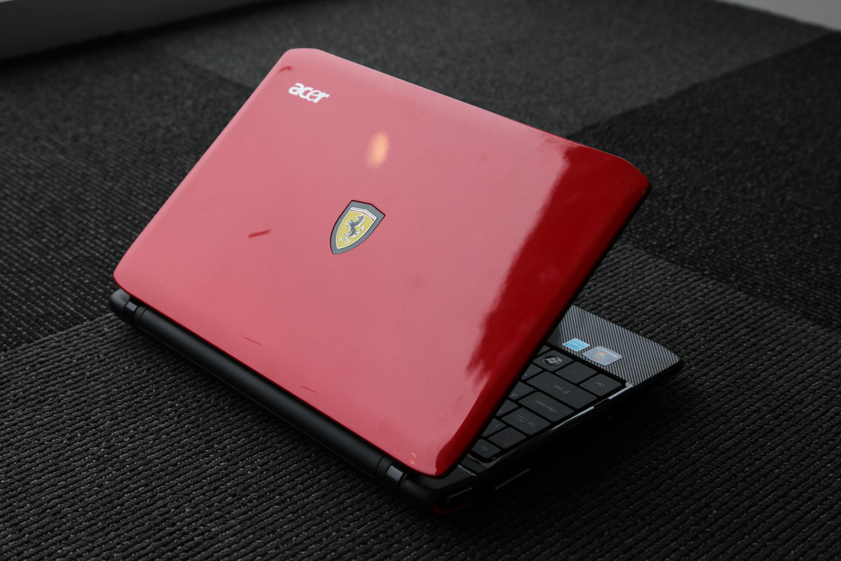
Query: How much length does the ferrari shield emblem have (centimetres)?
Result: 3.8 centimeters
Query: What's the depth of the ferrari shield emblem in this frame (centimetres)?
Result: 79.2 centimeters
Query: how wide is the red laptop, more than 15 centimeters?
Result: Yes
